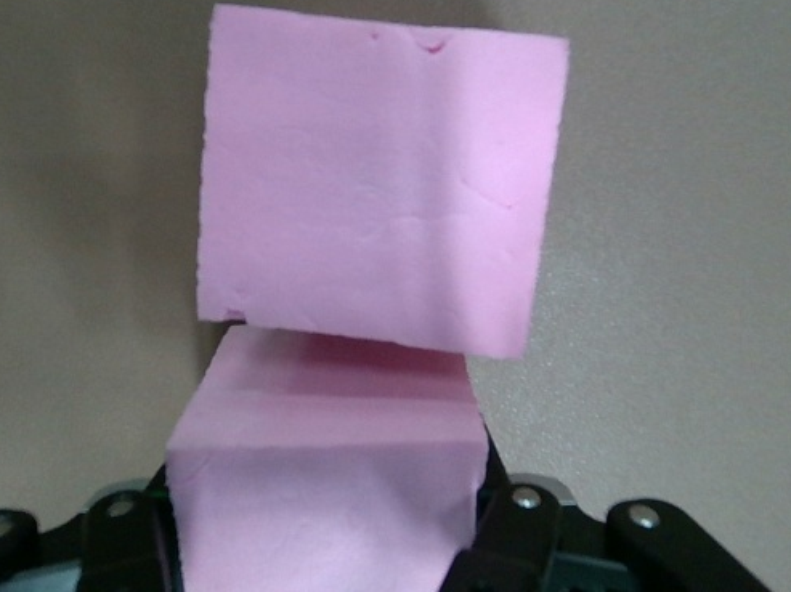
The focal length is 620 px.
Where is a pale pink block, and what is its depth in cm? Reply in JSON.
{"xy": [379, 158], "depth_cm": 11.2}
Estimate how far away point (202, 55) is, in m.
0.168
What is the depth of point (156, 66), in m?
0.169
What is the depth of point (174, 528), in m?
0.117
